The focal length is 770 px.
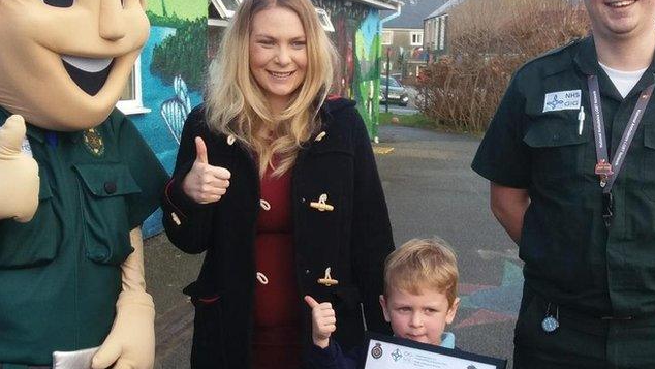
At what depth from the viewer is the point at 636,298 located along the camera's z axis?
88.8 inches

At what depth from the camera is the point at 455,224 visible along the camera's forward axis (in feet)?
29.3

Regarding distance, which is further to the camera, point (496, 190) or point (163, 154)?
point (163, 154)

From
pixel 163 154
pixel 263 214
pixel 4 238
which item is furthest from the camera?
pixel 163 154

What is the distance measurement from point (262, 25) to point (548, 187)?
1.00 metres

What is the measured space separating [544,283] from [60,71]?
156 cm

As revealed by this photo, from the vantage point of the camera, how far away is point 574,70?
241 centimetres

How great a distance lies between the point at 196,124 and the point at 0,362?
915 mm

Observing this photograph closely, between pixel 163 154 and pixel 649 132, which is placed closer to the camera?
pixel 649 132

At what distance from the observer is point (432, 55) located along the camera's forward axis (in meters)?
25.5

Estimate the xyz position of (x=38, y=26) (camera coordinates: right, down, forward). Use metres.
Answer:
(-0.76, -0.41, 2.01)

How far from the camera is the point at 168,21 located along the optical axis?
24.8 ft

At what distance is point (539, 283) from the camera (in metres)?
2.43

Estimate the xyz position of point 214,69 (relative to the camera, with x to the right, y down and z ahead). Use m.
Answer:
(-0.36, -0.36, 2.44)

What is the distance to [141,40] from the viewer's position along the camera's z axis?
2.25 m

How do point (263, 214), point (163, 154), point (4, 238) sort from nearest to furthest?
1. point (4, 238)
2. point (263, 214)
3. point (163, 154)

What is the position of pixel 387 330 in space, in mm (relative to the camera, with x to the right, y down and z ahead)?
(194, 469, 2481)

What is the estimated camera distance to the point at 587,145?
7.58 feet

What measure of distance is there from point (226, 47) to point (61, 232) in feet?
2.49

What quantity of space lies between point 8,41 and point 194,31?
20.5 ft

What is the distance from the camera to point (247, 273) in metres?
2.34

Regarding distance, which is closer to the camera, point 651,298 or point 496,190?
point 651,298

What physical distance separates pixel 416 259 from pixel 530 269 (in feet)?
1.23
